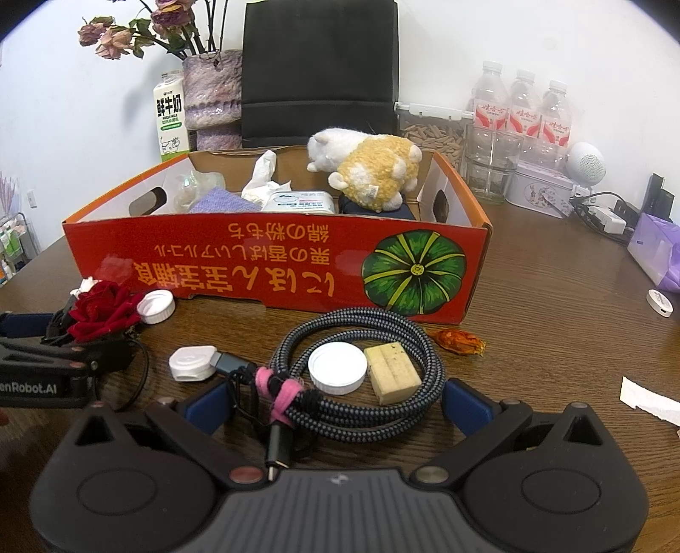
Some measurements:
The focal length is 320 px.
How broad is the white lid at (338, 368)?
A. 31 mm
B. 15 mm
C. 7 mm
A

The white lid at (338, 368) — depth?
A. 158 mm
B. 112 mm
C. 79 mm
A

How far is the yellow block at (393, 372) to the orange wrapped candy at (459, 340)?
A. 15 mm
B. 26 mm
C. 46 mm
C

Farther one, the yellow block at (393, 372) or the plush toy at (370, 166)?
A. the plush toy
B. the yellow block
A

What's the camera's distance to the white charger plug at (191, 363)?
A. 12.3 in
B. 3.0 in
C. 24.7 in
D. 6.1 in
D

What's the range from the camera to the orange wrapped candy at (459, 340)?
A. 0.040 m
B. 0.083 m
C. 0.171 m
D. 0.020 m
C

